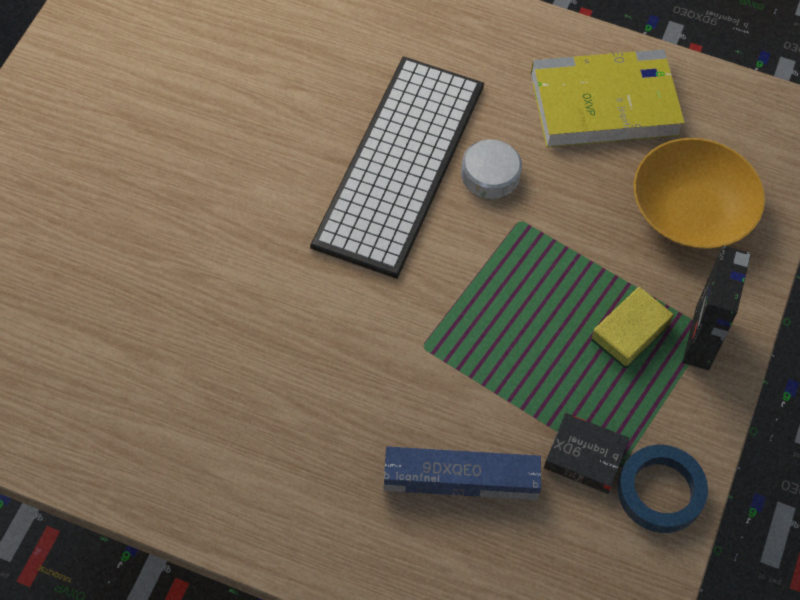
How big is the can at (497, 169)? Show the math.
Real size ≈ 8.5 cm
Endpoints: (461, 169), (521, 169)
Size in pixels = 521 - 461 = 60 px
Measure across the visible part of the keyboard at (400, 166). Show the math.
Real size ≈ 13.0 cm
Endpoints: (358, 148), (439, 184)
Size in pixels = sqrt((439 - 358)^2 + (184 - 148)^2) = 89 px
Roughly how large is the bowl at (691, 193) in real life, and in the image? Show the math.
Real size ≈ 18.1 cm
Endpoints: (634, 193), (763, 193)
Size in pixels = 763 - 634 = 129 px
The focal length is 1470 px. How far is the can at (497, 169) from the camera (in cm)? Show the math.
Distance from the camera = focal length * real size / size in pixels = 1470 * 8.5 / 60 = 208.2 cm
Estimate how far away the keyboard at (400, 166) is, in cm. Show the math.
Distance from the camera = focal length * real size / size in pixels = 1470 * 13.0 / 89 = 214.7 cm
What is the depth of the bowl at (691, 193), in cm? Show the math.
Distance from the camera = focal length * real size / size in pixels = 1470 * 18.1 / 129 = 206.3 cm
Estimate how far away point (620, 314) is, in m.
1.967
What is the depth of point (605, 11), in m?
3.296
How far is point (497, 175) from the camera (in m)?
2.065
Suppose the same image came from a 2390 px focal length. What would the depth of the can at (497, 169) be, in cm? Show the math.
Distance from the camera = focal length * real size / size in pixels = 2390 * 8.5 / 60 = 338.6 cm
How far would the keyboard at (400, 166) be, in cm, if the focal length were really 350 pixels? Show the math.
Distance from the camera = focal length * real size / size in pixels = 350 * 13.0 / 89 = 51.1 cm
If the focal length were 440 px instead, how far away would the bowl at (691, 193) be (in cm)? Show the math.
Distance from the camera = focal length * real size / size in pixels = 440 * 18.1 / 129 = 61.7 cm
